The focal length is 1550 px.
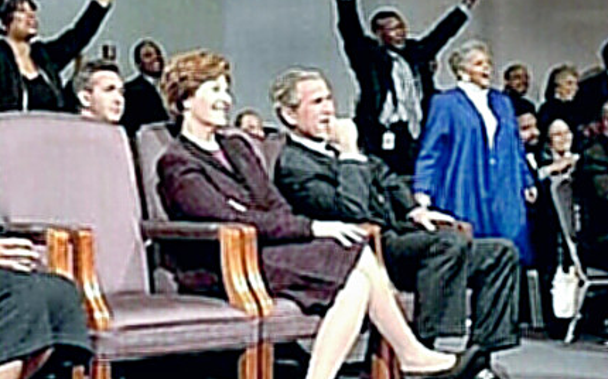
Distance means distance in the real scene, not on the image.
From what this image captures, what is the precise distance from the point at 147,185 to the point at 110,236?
26 centimetres

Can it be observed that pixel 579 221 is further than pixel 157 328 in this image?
Yes

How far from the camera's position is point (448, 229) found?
4880 mm

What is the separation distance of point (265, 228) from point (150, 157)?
398 millimetres

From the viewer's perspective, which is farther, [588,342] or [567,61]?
[567,61]

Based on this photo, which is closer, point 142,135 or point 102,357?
point 102,357

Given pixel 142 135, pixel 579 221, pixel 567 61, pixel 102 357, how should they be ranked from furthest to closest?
pixel 567 61 > pixel 579 221 > pixel 142 135 > pixel 102 357

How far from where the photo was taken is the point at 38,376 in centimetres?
426

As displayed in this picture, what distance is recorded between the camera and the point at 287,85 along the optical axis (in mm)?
4649

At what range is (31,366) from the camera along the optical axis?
11.3 feet

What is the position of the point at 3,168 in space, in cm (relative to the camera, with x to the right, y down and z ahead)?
(-77, -5, 396)

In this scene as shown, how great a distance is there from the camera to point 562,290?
6679 millimetres

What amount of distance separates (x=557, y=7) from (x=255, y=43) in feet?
7.01

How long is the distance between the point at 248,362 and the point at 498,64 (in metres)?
5.16

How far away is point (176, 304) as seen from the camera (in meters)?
3.93

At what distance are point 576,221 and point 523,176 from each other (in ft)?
1.34

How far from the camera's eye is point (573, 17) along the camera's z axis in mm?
8738

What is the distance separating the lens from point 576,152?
25.7 ft

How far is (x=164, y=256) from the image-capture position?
429 cm

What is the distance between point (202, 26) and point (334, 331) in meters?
5.64

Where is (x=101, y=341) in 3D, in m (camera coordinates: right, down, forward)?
(-0.48, 0.36, 3.66)

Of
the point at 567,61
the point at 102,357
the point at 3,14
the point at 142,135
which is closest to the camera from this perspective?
the point at 102,357

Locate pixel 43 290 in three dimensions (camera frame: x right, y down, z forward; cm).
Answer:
(-58, 22, 339)
